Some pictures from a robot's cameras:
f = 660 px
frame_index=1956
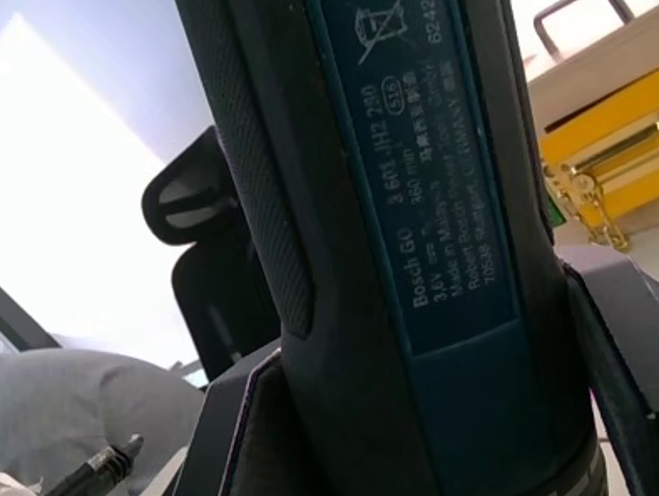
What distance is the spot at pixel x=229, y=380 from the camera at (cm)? 8.1 centimetres
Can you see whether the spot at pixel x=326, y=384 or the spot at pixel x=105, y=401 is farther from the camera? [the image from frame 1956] the spot at pixel x=105, y=401
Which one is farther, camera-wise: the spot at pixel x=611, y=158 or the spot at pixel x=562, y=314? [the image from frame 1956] the spot at pixel x=611, y=158
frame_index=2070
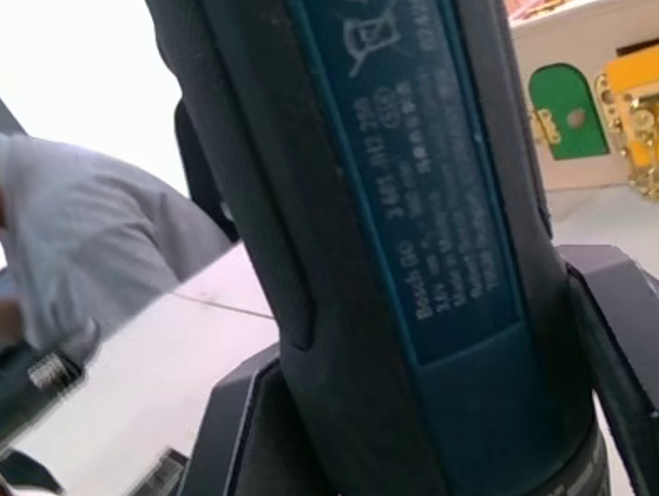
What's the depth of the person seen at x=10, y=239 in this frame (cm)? 96.8 centimetres
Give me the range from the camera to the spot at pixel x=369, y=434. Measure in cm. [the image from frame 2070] 7.1 centimetres
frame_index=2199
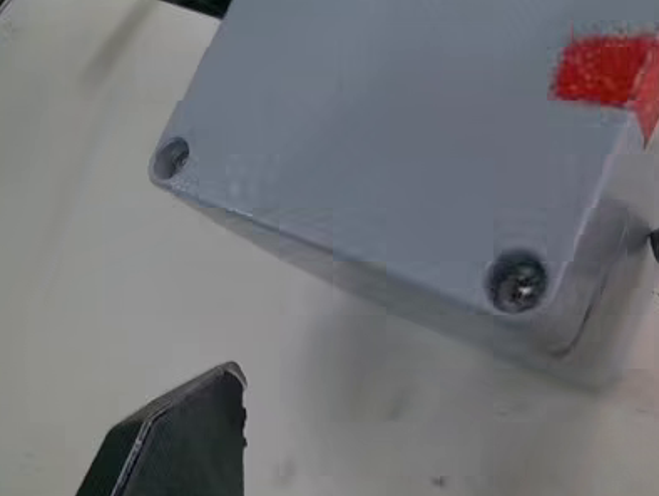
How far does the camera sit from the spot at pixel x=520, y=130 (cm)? 8.1 centimetres
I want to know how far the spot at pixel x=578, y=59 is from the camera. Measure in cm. 8.0 centimetres
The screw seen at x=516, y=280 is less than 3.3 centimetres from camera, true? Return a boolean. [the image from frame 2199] false
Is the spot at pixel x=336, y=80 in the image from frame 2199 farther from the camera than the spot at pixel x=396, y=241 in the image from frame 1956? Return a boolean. true
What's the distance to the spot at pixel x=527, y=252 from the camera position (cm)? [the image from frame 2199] 7.1 centimetres
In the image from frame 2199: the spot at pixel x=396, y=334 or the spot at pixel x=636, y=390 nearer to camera the spot at pixel x=636, y=390
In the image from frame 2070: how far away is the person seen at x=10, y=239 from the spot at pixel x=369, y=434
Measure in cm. 100.6 centimetres
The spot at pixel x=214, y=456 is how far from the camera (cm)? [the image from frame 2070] 7.0 centimetres
